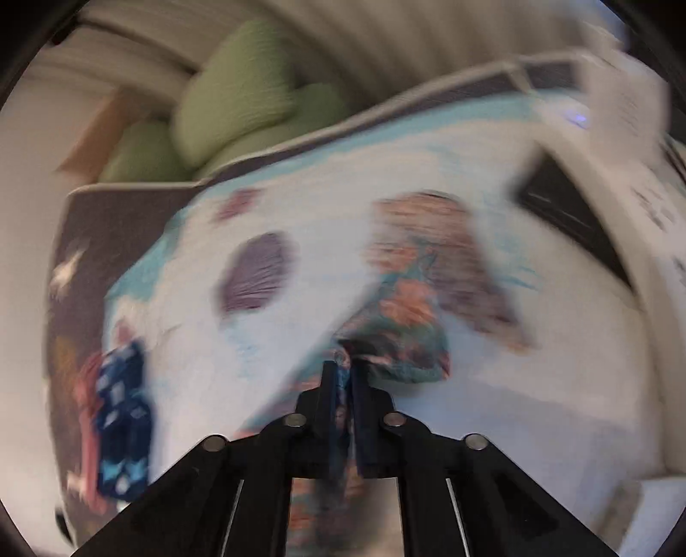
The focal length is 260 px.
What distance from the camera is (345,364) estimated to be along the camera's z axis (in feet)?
0.37

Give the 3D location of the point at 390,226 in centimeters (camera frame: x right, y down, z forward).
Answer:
(3.0, -5.0, 16.9)

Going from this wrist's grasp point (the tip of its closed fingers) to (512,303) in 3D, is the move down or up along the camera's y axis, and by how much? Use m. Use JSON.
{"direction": "up", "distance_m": 0.035}

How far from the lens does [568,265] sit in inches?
3.79

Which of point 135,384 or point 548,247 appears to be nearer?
point 548,247

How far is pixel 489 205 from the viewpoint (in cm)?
13.5

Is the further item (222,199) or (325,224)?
(222,199)

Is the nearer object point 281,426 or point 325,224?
point 281,426

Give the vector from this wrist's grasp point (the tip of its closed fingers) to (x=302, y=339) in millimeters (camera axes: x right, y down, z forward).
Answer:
(-29, -12, 39)

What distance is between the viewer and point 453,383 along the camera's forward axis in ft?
0.35

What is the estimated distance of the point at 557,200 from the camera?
10.7 centimetres

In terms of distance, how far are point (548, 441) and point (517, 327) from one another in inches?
2.14

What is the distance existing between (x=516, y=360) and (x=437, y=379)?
0.04 meters

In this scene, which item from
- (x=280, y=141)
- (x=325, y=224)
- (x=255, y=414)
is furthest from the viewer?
(x=280, y=141)

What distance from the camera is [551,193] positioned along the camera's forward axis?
0.11m

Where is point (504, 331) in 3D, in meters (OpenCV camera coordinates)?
(0.073, 0.014, 0.105)

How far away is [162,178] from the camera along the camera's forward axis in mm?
666

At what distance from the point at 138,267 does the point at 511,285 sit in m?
0.79

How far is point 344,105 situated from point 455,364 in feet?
2.34

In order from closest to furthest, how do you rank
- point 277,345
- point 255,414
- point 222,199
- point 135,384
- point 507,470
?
point 507,470
point 255,414
point 277,345
point 135,384
point 222,199

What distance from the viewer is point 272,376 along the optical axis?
16.6 centimetres

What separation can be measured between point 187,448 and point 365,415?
0.21m

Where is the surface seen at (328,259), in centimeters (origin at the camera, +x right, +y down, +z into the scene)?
(-1.2, -3.1, 19.1)

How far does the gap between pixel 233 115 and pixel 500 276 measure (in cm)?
66.7

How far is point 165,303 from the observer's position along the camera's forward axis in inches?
13.84

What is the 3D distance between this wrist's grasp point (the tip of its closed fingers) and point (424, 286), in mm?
60

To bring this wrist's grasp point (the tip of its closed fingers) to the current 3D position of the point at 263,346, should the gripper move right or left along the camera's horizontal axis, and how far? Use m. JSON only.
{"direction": "left", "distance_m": 0.061}
